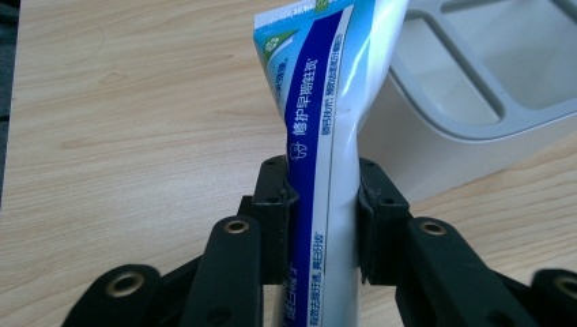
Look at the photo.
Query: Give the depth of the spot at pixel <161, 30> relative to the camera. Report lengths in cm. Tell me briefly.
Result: 27.3 centimeters.
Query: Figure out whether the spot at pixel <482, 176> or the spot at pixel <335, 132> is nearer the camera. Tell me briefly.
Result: The spot at pixel <335, 132>.
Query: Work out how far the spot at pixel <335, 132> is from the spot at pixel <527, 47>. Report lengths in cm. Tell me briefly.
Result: It comes to 16.5 centimeters.
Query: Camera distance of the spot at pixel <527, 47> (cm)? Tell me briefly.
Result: The spot at pixel <527, 47> sits about 16.9 centimeters away.
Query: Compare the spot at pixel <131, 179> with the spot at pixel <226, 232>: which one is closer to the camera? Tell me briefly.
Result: The spot at pixel <226, 232>.
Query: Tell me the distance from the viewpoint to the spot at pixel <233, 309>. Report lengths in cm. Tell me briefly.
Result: I'd say 4.8 centimeters.
